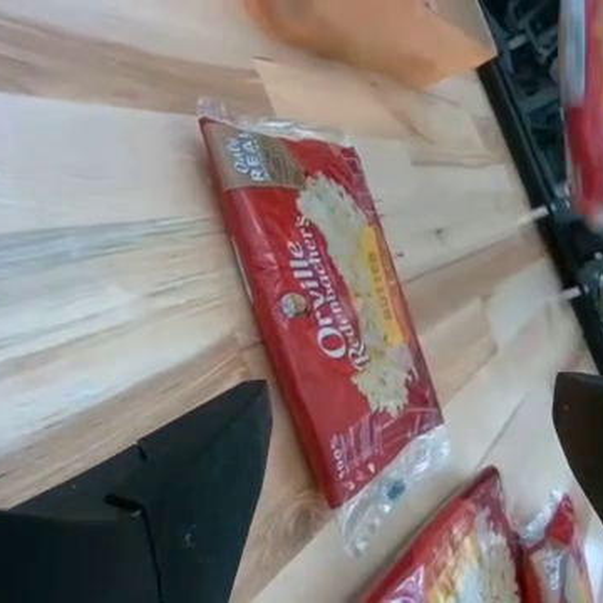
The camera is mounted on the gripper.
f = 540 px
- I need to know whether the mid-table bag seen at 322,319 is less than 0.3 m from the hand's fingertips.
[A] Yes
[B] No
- A
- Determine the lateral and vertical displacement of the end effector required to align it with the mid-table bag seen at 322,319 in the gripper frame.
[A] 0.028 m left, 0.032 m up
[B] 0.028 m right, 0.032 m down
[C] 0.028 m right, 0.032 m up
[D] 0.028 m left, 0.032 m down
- D
